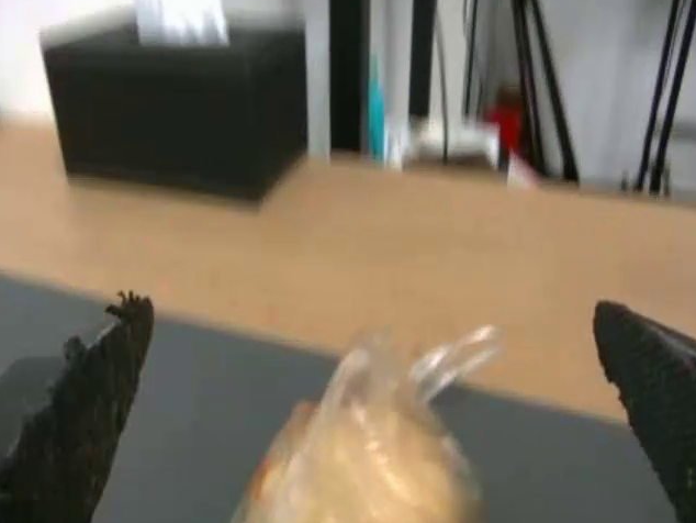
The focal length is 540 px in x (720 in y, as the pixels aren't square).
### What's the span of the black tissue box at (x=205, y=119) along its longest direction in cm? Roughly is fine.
23

